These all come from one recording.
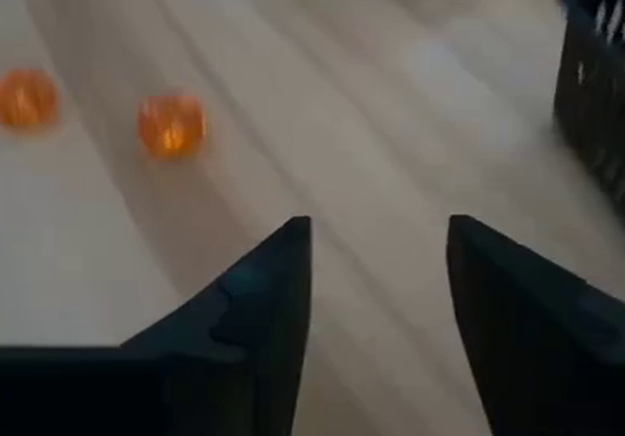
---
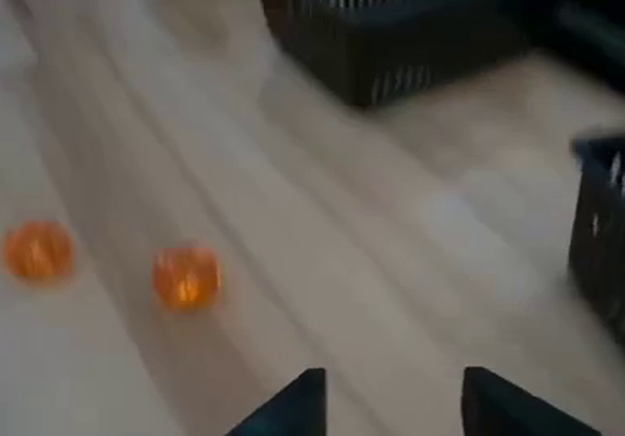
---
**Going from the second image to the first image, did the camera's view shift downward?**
yes

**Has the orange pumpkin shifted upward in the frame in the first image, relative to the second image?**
yes

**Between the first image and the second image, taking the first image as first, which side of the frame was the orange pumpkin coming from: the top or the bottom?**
the top

